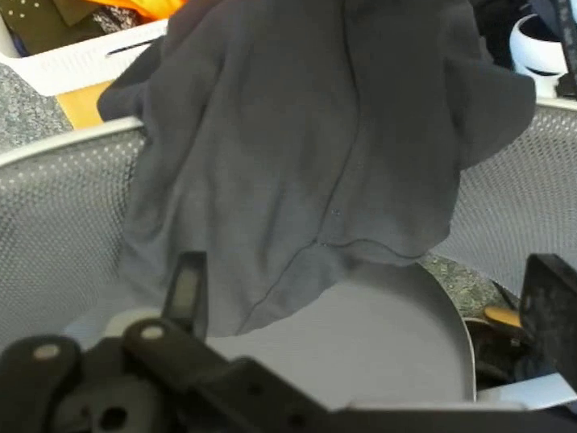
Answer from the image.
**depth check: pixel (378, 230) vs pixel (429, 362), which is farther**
Pixel (429, 362)

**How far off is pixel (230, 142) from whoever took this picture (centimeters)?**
About 21.7cm

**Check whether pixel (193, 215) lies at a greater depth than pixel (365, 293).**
No

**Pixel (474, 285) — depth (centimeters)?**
About 157.0cm

